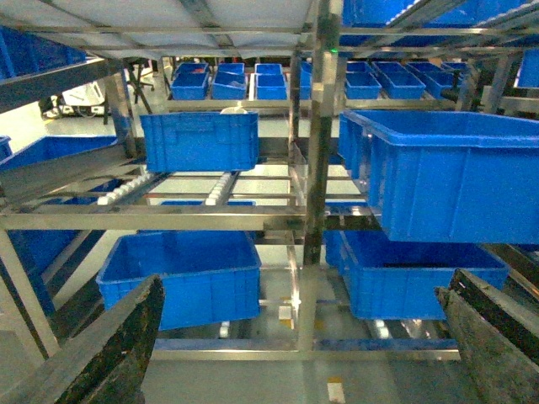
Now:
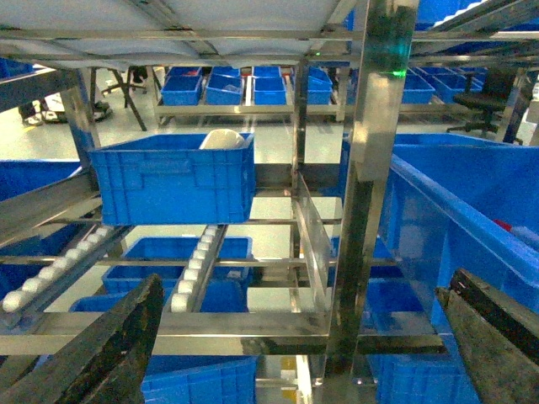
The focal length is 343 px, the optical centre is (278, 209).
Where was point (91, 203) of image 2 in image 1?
[127, 166]
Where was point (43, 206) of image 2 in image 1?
[96, 163]
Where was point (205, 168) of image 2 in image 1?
[223, 128]
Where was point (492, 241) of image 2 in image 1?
[384, 133]
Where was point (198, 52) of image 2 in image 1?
[218, 44]
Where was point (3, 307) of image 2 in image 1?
[96, 206]
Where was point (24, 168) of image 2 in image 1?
[69, 142]
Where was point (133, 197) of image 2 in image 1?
[170, 149]
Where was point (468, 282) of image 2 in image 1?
on the gripper
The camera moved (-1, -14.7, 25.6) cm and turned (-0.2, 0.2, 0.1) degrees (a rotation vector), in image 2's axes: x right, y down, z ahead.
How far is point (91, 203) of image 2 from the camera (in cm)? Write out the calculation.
Same point in image 1: (127, 166)
Lens distortion: small
Corrected for the turn = (127, 166) rotated by (0.2, -0.2, -0.1) degrees = (125, 165)
Disparity in y = 165 - 203 = -38 px
Pixels from centre = 165 - 209 = -44 px
Depth = (focal length * move down - pixels from centre * move ahead) / disparity = (343 * (-14.7) - (-44) * 25.6) / (-38) = (-5042.1 - (-1126.4)) / (-38) = -3915.7 / (-38) = 103.0 cm
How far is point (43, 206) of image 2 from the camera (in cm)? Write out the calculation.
Same point in image 1: (96, 163)
Lens distortion: small
Corrected for the turn = (96, 163) rotated by (0.2, -0.2, -0.1) degrees = (94, 162)
Disparity in x = 94 - 43 = 51 px
Pixels from centre = 94 - 278 = -184 px
Depth = (focal length * move right - pixels from centre * move ahead) / disparity = (343 * (-1) - (-184) * 25.6) / 51 = (-343 - (-4710.4)) / 51 = 4367.4 / 51 = 85.6 cm
